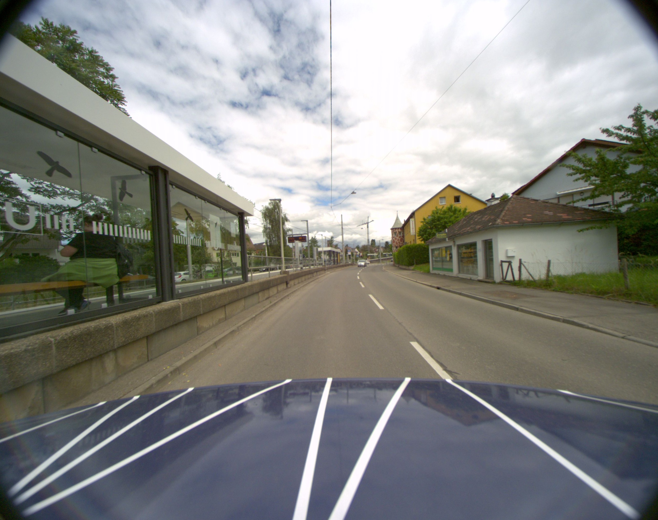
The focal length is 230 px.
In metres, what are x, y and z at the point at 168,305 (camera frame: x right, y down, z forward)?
(-2.81, 0.74, 4.02)

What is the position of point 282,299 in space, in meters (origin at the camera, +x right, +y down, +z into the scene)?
(-2.01, 1.55, 9.64)

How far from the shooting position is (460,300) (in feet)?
28.6

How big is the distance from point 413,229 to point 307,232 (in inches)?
834

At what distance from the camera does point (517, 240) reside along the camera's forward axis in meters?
10.5

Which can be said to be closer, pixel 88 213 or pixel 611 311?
pixel 611 311

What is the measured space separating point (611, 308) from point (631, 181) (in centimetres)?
724

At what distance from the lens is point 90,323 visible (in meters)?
3.20

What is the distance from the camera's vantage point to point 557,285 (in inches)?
315

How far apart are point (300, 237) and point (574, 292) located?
17.1 metres

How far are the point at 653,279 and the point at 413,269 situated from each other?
60.9ft

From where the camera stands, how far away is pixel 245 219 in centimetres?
788

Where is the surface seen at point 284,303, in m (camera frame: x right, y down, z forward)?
(-1.88, 1.66, 9.41)

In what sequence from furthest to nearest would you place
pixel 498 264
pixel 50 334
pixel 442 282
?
pixel 442 282, pixel 498 264, pixel 50 334

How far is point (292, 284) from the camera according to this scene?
44.9 ft

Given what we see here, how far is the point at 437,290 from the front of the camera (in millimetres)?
11748

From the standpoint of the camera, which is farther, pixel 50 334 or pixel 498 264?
pixel 498 264

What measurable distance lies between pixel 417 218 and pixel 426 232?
9698mm

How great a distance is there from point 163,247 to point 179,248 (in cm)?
52

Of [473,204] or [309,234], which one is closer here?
[309,234]

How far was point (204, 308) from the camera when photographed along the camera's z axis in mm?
4779

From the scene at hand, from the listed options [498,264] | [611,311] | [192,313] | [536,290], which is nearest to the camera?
[192,313]

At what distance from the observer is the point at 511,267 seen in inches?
385
